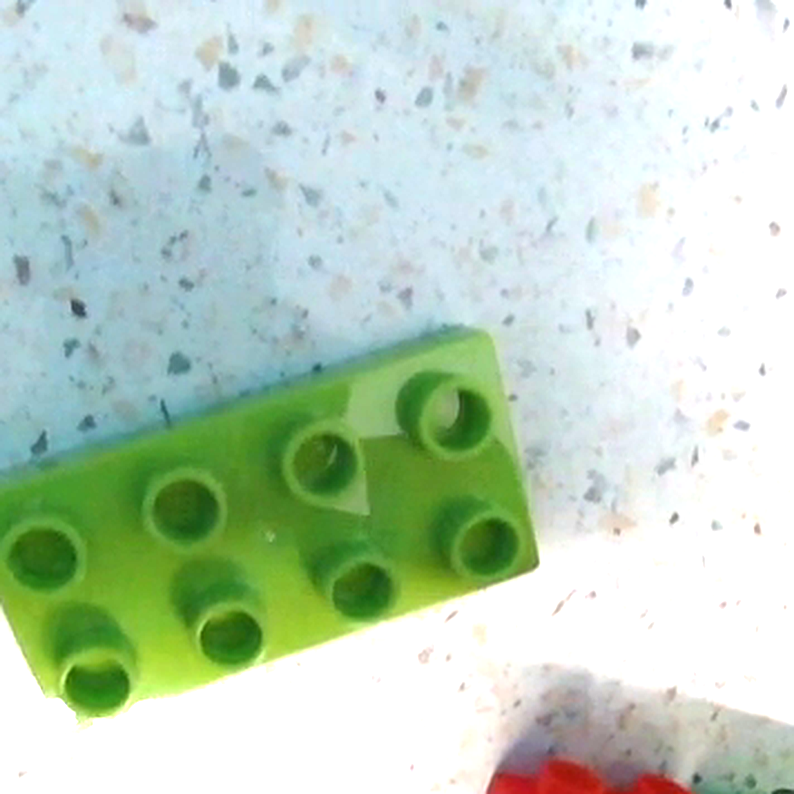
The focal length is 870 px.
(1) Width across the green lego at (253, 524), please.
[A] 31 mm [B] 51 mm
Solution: [A]
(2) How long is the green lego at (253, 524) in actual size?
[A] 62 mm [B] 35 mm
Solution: [A]
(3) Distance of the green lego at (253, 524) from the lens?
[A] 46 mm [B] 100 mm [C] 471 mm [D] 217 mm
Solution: [B]
